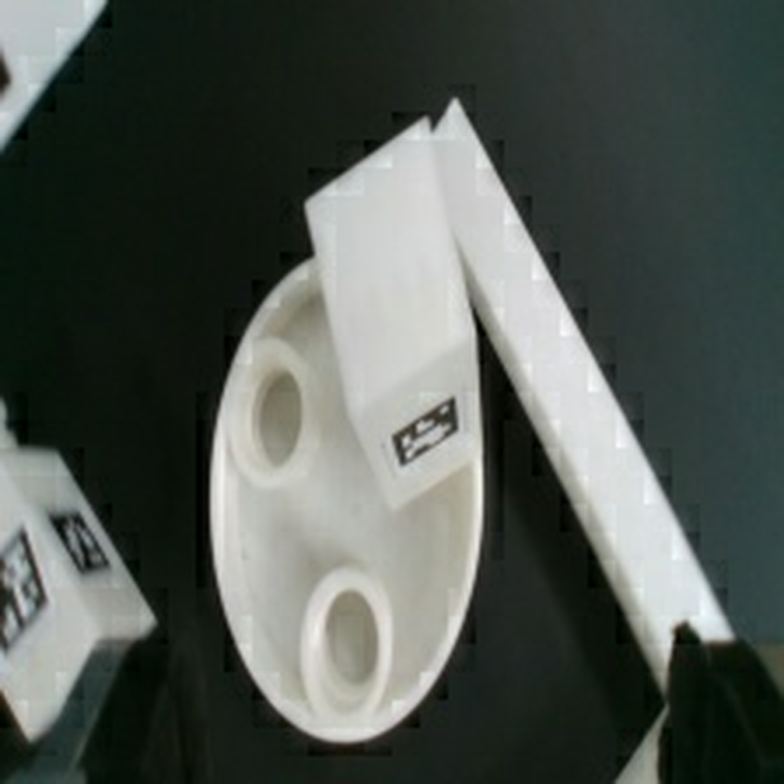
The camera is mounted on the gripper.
true width of the upright leg (mm): 36
more distant of the upright leg / the seat: seat
d(the upright leg at x=393, y=281, the seat at x=264, y=526) (mm): 107
